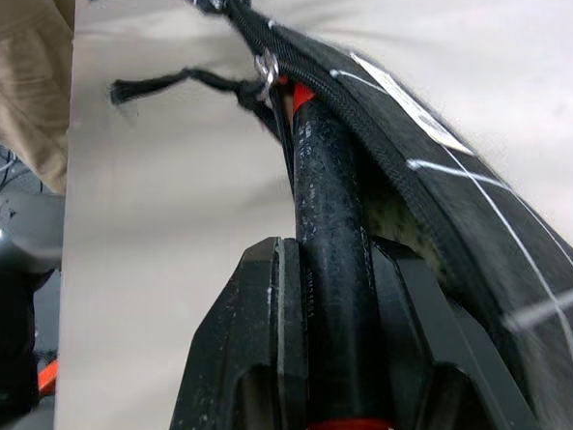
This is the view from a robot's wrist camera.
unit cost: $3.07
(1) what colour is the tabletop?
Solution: off-white
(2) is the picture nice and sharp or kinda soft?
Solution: kinda soft and a bit blurry
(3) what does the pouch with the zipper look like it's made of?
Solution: some kind of fabric
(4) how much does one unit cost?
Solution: $3.07
(5) checking depth order, the spot seen at x=331, y=229 or pixel x=80, y=170 nearer the camera?
Solution: The spot seen at x=331, y=229
